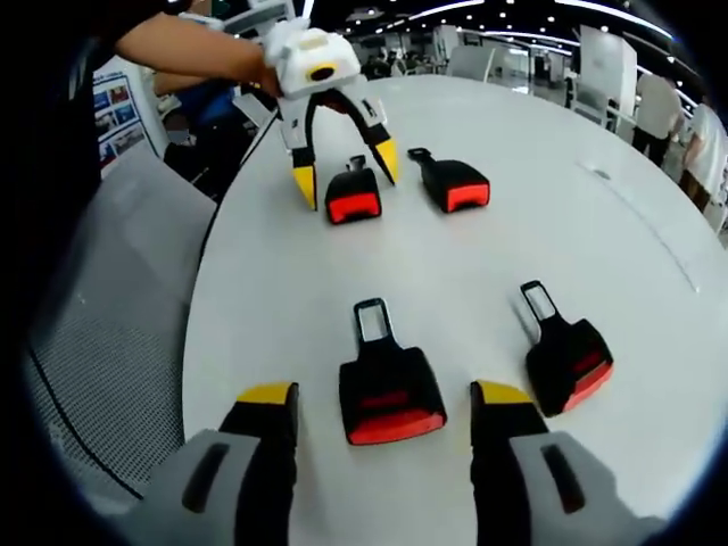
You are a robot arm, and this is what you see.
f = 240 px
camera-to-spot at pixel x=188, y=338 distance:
6.9in
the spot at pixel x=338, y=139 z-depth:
15.6in
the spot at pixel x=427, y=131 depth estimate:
14.1in
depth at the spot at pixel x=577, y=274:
5.8in
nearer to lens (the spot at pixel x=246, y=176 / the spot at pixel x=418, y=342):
The spot at pixel x=418, y=342
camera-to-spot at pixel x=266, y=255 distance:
8.7in
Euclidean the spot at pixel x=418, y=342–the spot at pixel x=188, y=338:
8.2in
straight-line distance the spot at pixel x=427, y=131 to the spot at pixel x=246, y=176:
13.6in
